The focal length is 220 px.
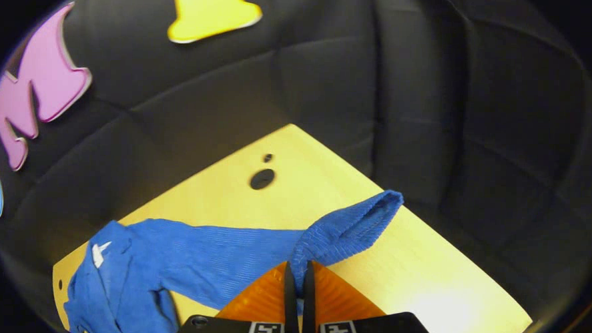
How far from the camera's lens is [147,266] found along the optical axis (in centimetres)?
25.6

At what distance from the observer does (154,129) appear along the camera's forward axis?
1.215 ft

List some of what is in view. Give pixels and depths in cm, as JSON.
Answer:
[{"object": "yellow table", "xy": [439, 291], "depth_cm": 14.7}, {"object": "blue jacket", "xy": [132, 291], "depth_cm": 20.0}]

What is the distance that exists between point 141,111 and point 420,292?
544mm

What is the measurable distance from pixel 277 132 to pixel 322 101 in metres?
0.158

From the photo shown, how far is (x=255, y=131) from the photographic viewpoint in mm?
506

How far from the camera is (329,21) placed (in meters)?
0.422

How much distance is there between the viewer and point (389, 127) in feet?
2.197

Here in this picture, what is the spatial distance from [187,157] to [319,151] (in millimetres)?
297

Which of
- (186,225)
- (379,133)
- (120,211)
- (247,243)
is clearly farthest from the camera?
(379,133)

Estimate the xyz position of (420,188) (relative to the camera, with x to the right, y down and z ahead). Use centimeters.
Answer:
(47.0, 8.9, 71.1)

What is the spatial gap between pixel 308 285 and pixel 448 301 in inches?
6.75

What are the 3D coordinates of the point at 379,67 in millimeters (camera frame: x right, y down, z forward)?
(258, -350, 565)

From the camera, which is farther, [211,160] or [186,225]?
[211,160]

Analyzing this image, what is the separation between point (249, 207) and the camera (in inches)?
13.05

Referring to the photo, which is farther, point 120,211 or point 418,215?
point 418,215

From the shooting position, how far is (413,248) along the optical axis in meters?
0.200

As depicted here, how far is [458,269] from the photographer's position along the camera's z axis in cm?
15.6
